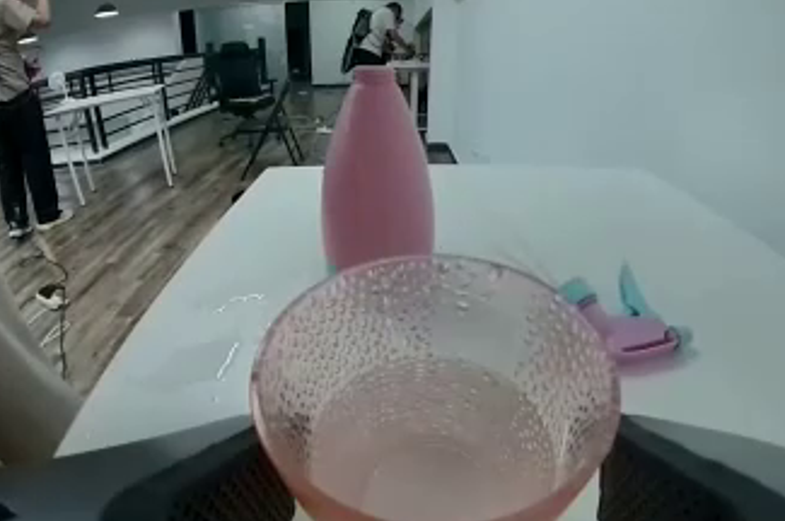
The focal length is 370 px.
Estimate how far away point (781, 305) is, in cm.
26.5
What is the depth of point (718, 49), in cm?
44.0
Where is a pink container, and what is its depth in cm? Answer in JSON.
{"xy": [380, 213], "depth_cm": 24.3}
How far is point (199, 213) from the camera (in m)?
2.158
